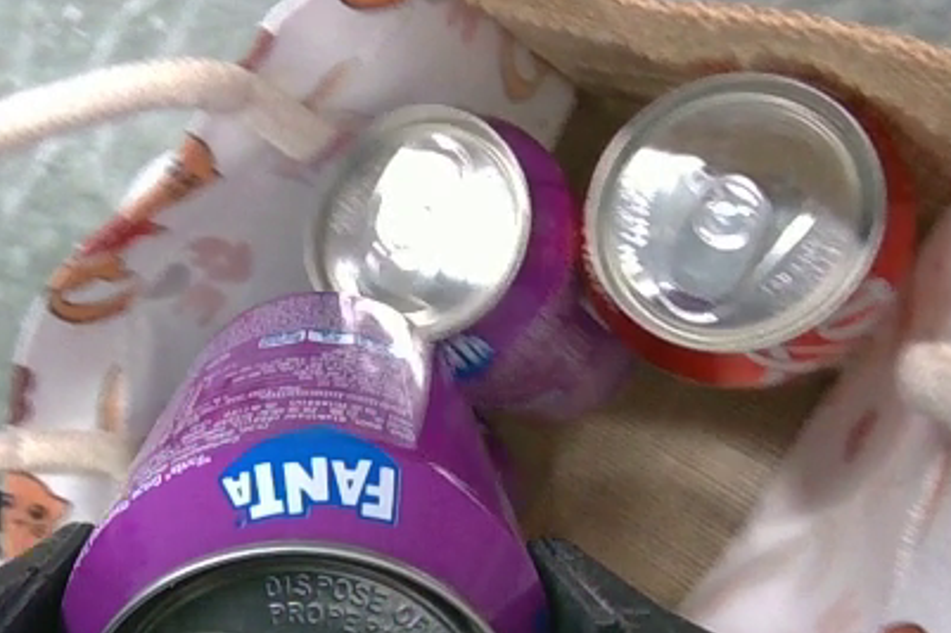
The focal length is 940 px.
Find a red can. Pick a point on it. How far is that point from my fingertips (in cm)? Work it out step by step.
Where the fingertips would meet: at (335, 542), depth ~ 14.9 cm
Red can: at (750, 205), depth ~ 17.8 cm
Ahead = object depth - fingertip depth = 17.8 - 14.9 = 2.9 cm
Right of the fingertips ~ 7.9 cm
Down from the fingertips ~ -6.1 cm
Straight-line distance = sqrt(ahead**2 + right**2 + down**2) = sqrt(2.9**2 + 7.9**2 + (-6.1)**2) = 10.4 cm
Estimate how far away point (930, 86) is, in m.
0.143
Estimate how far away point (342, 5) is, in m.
0.199
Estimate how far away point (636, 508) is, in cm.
29.9
